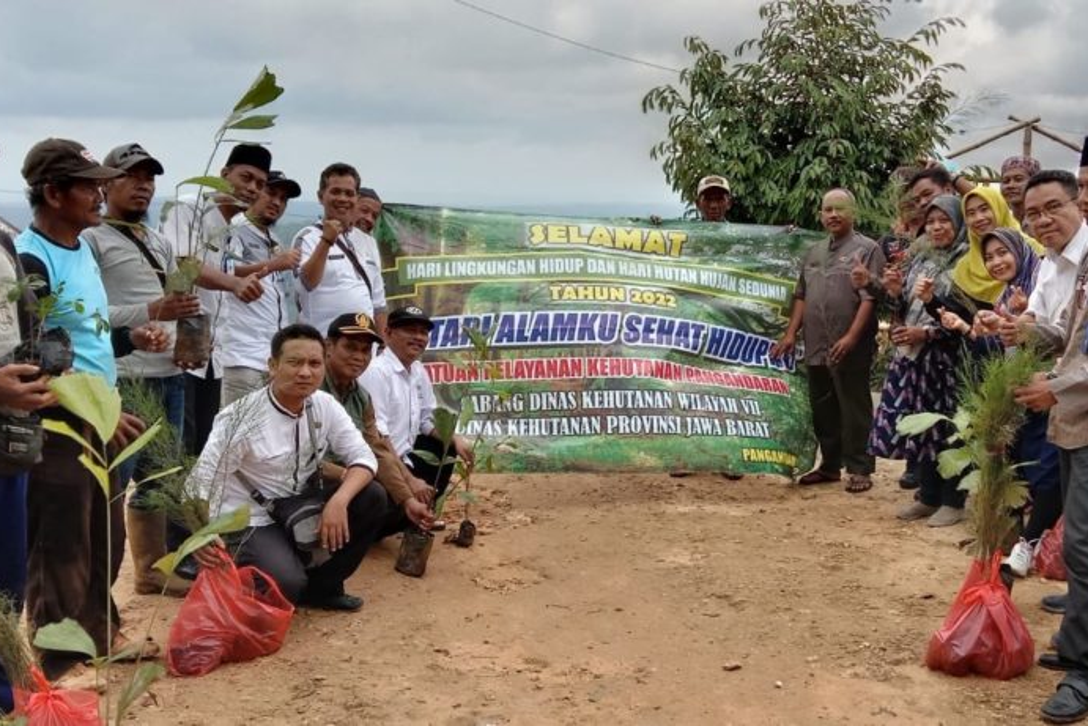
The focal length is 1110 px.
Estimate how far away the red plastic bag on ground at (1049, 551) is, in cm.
466.4
